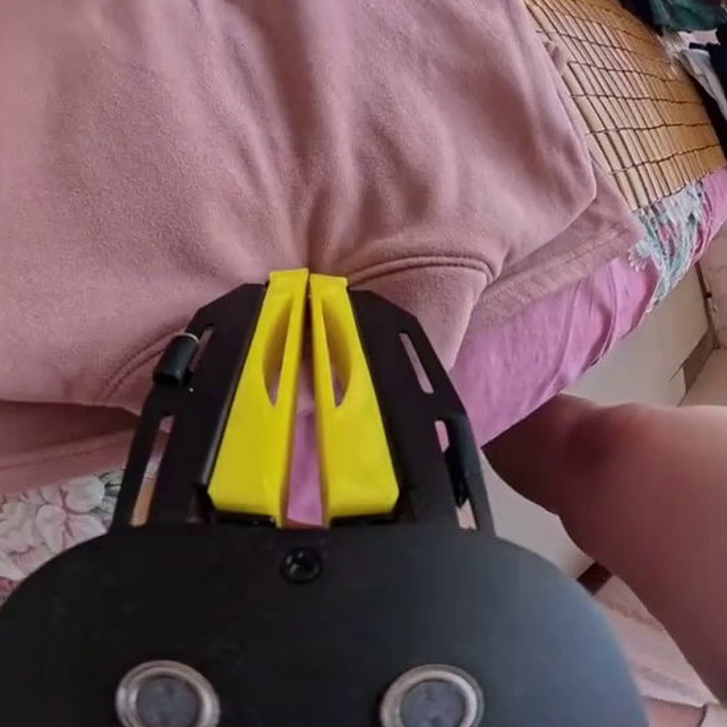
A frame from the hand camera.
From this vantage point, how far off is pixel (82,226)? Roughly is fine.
12cm

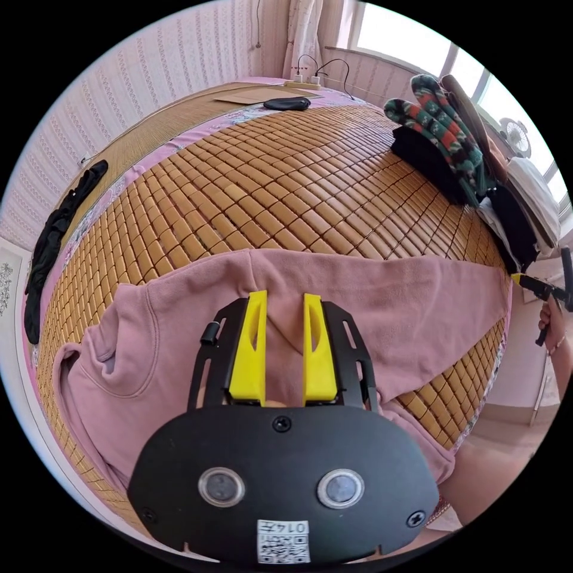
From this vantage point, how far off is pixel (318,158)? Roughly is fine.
26cm

